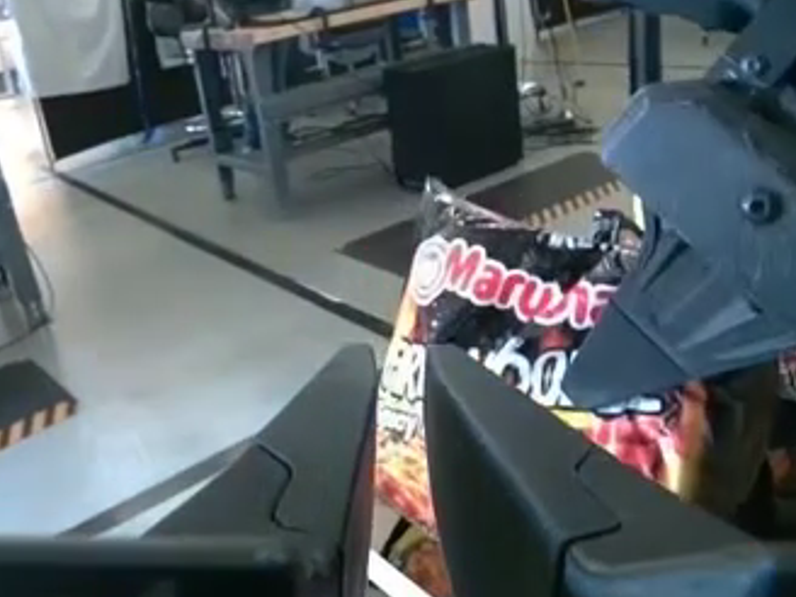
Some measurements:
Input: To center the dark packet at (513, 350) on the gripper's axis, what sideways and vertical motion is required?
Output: Move 3.8 centimeters right and 4.5 centimeters down.
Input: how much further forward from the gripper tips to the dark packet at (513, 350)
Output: Looks like 9.6 centimeters.
